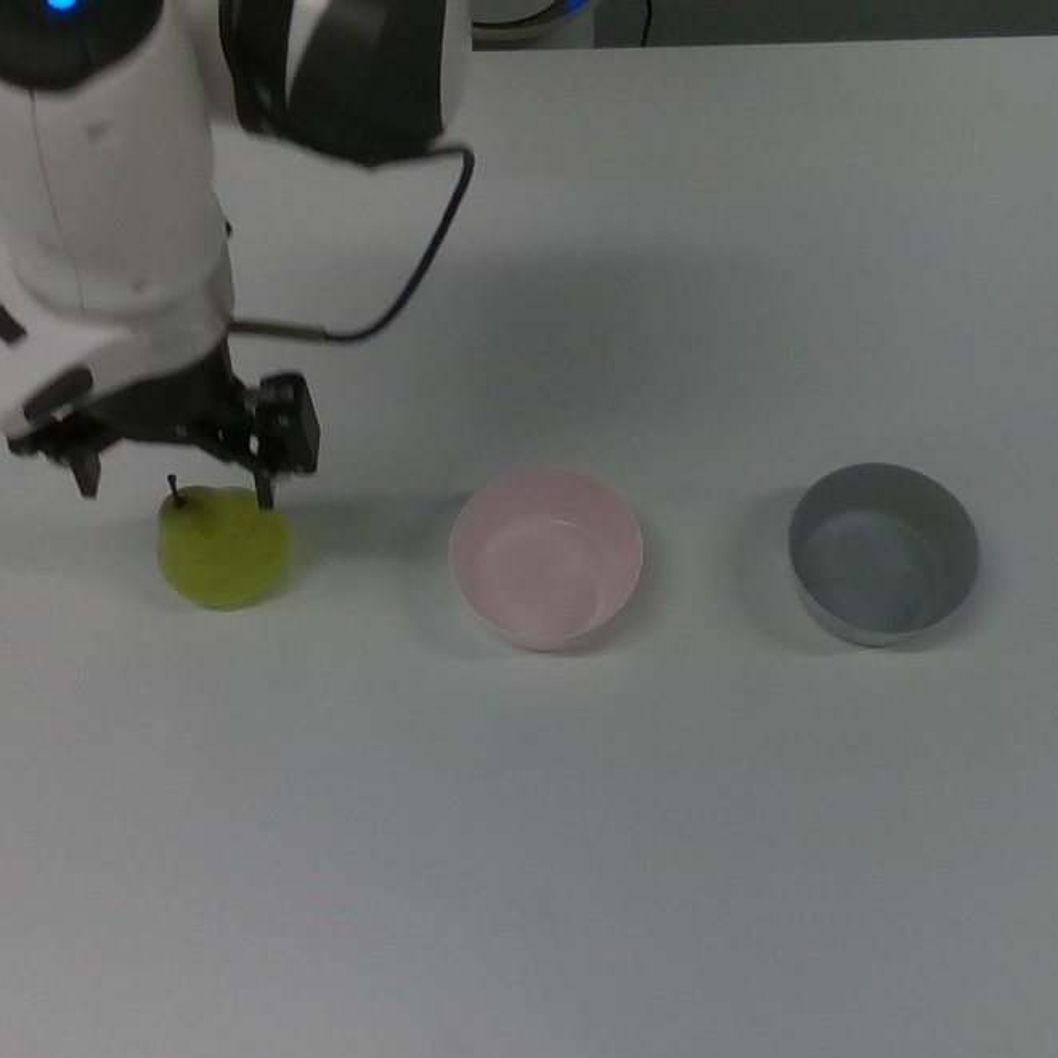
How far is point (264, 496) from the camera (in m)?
0.784
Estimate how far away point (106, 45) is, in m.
0.487
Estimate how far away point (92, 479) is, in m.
0.773
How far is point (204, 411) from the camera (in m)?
0.684
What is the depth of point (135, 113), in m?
0.503
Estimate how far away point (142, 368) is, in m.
0.617
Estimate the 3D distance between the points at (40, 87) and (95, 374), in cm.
14.5
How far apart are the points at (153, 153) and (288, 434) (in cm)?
22.0
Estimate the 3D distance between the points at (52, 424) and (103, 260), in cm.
21.1
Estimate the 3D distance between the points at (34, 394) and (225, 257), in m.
0.098
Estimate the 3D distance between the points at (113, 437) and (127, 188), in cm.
21.9
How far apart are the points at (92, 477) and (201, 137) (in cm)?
28.5
